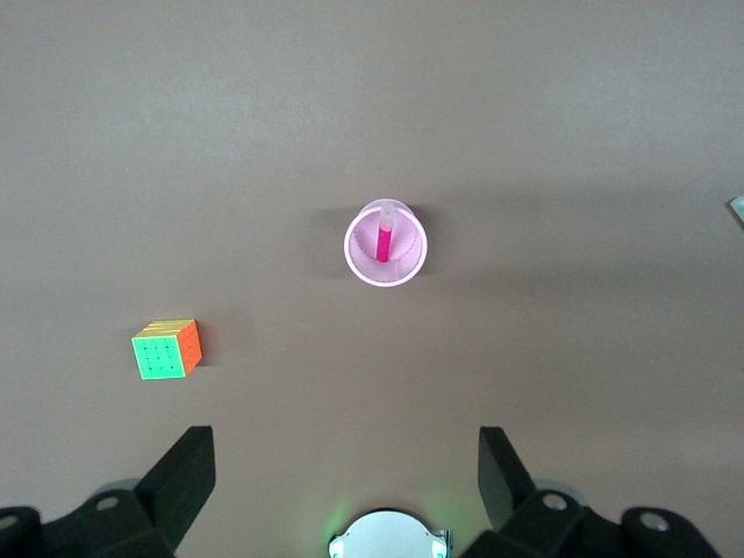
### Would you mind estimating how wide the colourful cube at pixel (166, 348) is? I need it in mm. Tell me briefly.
The colourful cube at pixel (166, 348) is roughly 80 mm across.

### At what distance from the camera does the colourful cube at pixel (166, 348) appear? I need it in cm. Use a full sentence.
The colourful cube at pixel (166, 348) is at a depth of 57.6 cm.

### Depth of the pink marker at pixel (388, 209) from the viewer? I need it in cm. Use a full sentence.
The depth of the pink marker at pixel (388, 209) is 47.6 cm.

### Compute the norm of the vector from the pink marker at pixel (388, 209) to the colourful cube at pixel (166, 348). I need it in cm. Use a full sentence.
Between the pink marker at pixel (388, 209) and the colourful cube at pixel (166, 348), the distance is 34.0 cm.

